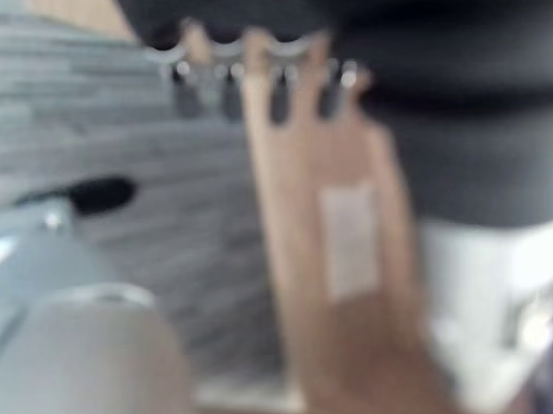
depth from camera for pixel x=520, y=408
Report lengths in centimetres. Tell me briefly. The distance between the lens and pixel x=520, y=408 is 30.1cm.
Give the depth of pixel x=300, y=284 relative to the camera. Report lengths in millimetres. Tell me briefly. The distance between the lens and pixel x=300, y=284 is 626mm.
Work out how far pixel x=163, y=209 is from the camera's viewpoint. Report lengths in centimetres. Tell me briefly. Seen from the camera, pixel x=163, y=209 lies at a depth of 55.5cm.
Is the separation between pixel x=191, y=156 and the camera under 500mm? no
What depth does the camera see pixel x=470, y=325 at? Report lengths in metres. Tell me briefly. The z-distance from the camera to pixel x=470, y=325 is 0.108m.
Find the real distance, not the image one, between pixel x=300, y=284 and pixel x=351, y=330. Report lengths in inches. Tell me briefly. From pixel x=300, y=284 to pixel x=351, y=330 it is 6.6in.
